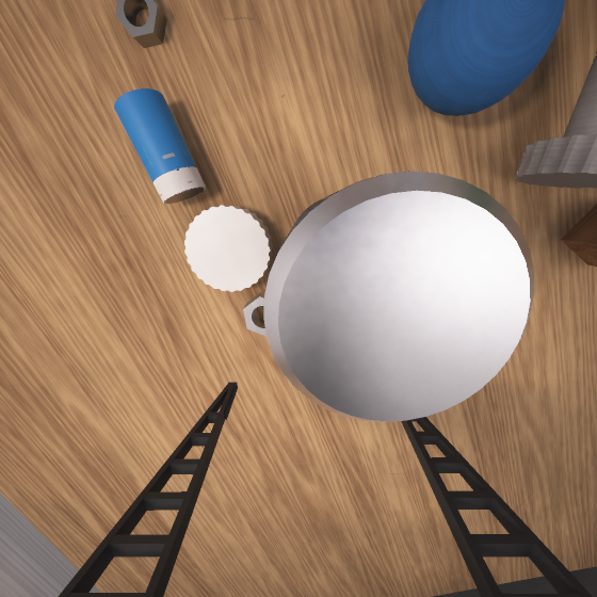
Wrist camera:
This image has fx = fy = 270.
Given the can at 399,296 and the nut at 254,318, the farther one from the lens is the nut.
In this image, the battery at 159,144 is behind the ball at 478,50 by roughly 3.5 cm.
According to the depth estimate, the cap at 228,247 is 16.3 cm from the camera.
